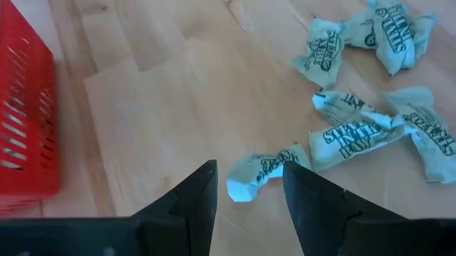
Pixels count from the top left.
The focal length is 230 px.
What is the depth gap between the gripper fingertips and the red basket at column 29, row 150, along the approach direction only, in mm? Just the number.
20
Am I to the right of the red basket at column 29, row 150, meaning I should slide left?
yes
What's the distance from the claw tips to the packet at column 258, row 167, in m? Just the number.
0.004
